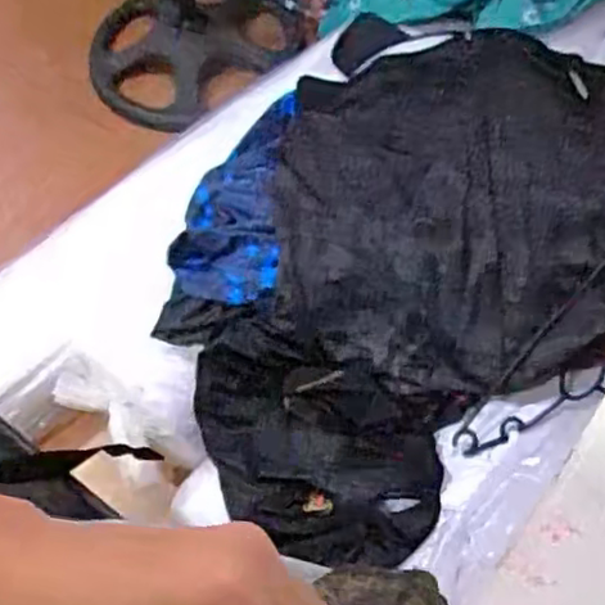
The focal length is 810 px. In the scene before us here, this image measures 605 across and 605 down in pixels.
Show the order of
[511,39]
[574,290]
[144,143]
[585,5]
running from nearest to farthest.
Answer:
1. [574,290]
2. [511,39]
3. [585,5]
4. [144,143]

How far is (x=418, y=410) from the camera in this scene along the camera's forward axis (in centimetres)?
113.7

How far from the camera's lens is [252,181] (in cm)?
129.4

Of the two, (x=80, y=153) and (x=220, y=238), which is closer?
(x=220, y=238)

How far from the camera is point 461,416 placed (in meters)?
1.13

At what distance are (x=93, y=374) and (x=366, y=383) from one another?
16.68 inches

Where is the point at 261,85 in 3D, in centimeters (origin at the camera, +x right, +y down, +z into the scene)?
(-7.9, -42.0, 159.0)

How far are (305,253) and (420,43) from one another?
43.8 cm

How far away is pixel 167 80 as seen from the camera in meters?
1.74

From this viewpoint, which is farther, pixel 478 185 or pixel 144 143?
pixel 144 143

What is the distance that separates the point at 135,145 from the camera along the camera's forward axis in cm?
181.9

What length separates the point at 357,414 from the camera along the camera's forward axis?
1.14 meters

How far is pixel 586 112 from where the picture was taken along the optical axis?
47.46 inches

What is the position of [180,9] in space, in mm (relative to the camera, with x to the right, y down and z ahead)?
(-287, -689, 1950)

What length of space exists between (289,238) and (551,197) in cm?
38.8

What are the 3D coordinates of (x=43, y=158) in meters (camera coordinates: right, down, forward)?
(-0.611, -0.337, 1.937)

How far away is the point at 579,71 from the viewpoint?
1.23 metres

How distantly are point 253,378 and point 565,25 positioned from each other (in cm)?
88.8

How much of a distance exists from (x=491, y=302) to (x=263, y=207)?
1.245ft

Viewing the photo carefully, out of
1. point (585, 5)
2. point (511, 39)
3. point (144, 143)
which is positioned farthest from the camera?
point (144, 143)

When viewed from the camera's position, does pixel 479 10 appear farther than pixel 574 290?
Yes

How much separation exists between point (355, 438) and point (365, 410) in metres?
0.04

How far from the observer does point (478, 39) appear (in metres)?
1.28
